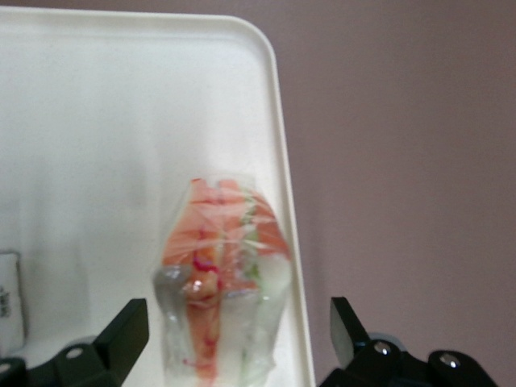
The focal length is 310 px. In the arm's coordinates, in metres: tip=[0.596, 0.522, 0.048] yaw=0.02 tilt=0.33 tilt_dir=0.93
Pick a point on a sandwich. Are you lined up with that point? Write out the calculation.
Sandwich: at (222, 282)
Spot straight below the gripper: (242, 300)
Error right in the image ≈ -0.012 m
Error up in the image ≈ 0.012 m
Image right, in the arm's axes = (cos(yaw), sin(yaw)) = (cos(0.02), sin(0.02)) = (1.000, 0.020)
Image up, in the arm's axes = (-sin(yaw), cos(yaw)) = (-0.020, 1.000)
Move = error right · image right + error up · image up = -0.012 · (1.000, 0.020) + 0.012 · (-0.020, 1.000) = (-0.012, 0.012) m
Target = tip + move = (0.596, 0.522) + (-0.012, 0.012) = (0.584, 0.534) m
Distance to move = √((-0.012)² + 0.012²) = 0.017 m
Lined up (within 0.02 m)? 0.017 < 0.02, so yes
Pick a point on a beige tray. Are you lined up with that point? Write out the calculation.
Beige tray: at (97, 121)
Spot straight below the gripper: (242, 300)
Error right in the image ≈ -0.088 m
Error up in the image ≈ 0.108 m
Image right, in the arm's axes = (cos(yaw), sin(yaw)) = (cos(0.02), sin(0.02)) = (1.000, 0.020)
Image up, in the arm's axes = (-sin(yaw), cos(yaw)) = (-0.020, 1.000)
Move = error right · image right + error up · image up = -0.088 · (1.000, 0.020) + 0.108 · (-0.020, 1.000) = (-0.090, 0.106) m
Target = tip + move = (0.596, 0.522) + (-0.090, 0.106) = (0.506, 0.628) m
Distance to move = √((-0.090)² + 0.106²) = 0.139 m
Lined up (within 0.02 m)? 0.139 ≥ 0.02, so no
